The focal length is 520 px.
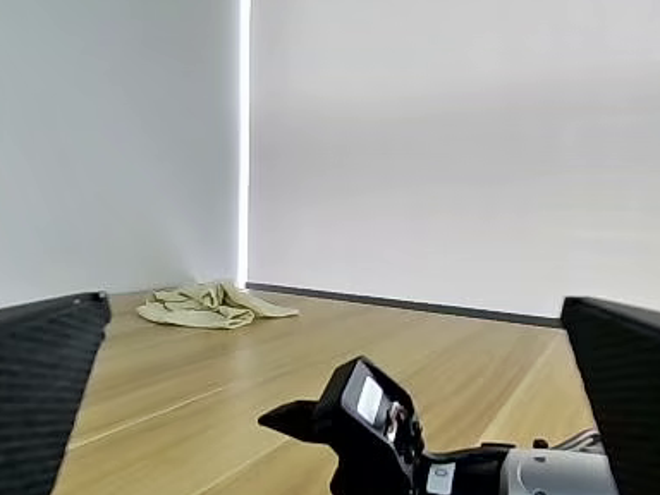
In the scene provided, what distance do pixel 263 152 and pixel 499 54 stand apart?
1.542 feet

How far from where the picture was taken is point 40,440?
0.07 meters

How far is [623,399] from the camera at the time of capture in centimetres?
7.6

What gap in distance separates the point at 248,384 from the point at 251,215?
0.59 meters

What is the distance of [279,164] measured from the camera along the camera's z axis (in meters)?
1.04

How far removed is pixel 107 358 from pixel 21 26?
0.49 meters

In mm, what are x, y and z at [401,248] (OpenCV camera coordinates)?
(130, 2, 949)

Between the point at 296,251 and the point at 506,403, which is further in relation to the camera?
the point at 296,251

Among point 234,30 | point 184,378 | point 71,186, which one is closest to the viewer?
point 184,378

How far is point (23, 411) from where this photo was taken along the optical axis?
68 millimetres

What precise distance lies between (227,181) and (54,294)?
395 mm

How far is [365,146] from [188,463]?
69.5cm

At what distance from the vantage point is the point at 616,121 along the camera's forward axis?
31.10 inches

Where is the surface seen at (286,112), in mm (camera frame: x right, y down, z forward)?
(-86, -264, 1016)

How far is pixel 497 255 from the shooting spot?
0.88m

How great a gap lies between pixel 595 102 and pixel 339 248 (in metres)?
0.49

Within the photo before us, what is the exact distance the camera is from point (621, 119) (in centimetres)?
78.7

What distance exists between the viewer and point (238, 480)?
359mm

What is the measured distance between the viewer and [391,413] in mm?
237

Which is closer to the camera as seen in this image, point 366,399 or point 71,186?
point 366,399

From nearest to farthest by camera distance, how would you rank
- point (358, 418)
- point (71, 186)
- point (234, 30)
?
point (358, 418), point (71, 186), point (234, 30)

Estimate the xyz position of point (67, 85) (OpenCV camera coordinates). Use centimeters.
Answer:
(-39.8, -24.7, 79.1)

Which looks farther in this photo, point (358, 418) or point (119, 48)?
point (119, 48)
